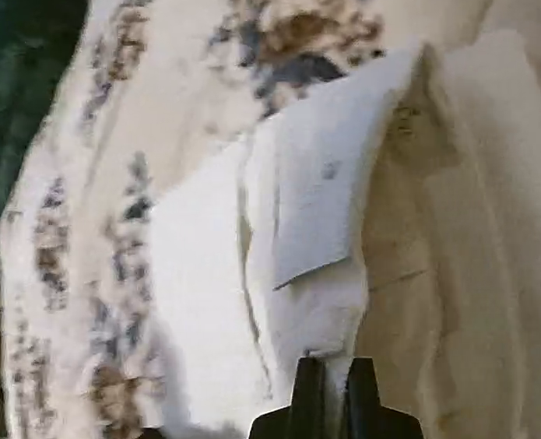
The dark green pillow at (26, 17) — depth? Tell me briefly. Depth: 862 millimetres.
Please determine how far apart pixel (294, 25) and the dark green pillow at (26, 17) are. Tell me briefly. Estimated: 808 millimetres.
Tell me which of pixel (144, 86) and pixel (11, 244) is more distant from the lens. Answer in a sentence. My answer is pixel (11, 244).
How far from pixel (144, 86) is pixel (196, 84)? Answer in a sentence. I'd say 129 millimetres.
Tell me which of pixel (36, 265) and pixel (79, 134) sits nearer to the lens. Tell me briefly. Closer: pixel (79, 134)
